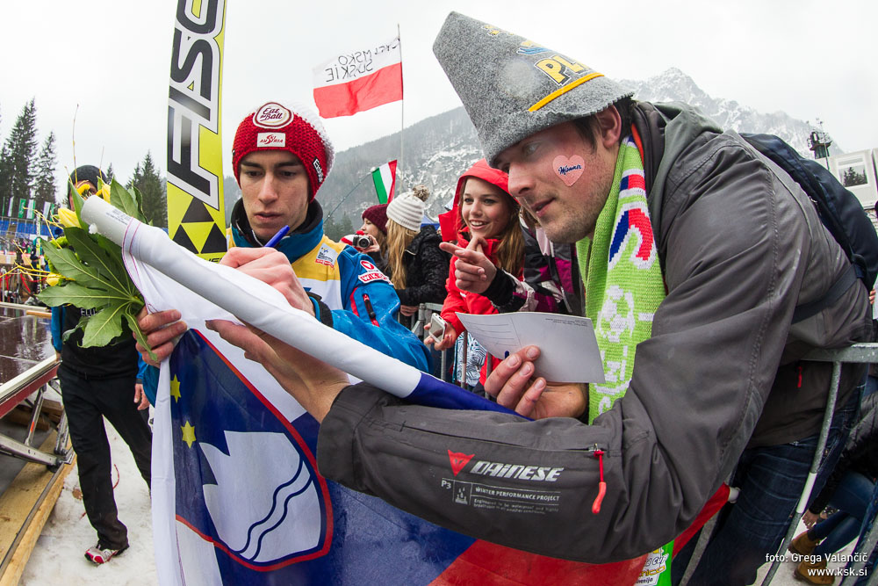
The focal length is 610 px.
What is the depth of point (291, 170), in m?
1.537
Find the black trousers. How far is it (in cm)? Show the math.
Pixel: (98, 446)
Opposite edges: (98, 379), (112, 548)
Apparent span = √((112 - 98)² + (548 - 379)²) = 170 px
Real span ≈ 69.3 cm
Depth = focal length × real span / apparent span = 610 × 69.3 / 170 = 248.7 cm
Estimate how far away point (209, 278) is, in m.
0.765
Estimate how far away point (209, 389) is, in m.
1.093
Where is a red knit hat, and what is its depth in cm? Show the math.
Pixel: (286, 138)
Opposite edges: (238, 125), (334, 154)
Apparent span = √((334 - 238)² + (154 - 125)²) = 100 px
Real span ≈ 24.8 cm
Depth = focal length × real span / apparent span = 610 × 24.8 / 100 = 151.3 cm
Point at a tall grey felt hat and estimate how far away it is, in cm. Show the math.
Pixel: (515, 83)
Opposite edges: (433, 51), (600, 111)
Apparent span = √((600 - 433)² + (111 - 51)²) = 177 px
Real span ≈ 31.7 cm
Depth = focal length × real span / apparent span = 610 × 31.7 / 177 = 109.2 cm
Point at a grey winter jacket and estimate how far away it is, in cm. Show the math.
Pixel: (673, 376)
Opposite edges: (445, 525), (818, 222)
Apparent span = √((818 - 445)² + (525 - 222)²) = 481 px
Real span ≈ 61.6 cm
Depth = focal length × real span / apparent span = 610 × 61.6 / 481 = 78.1 cm
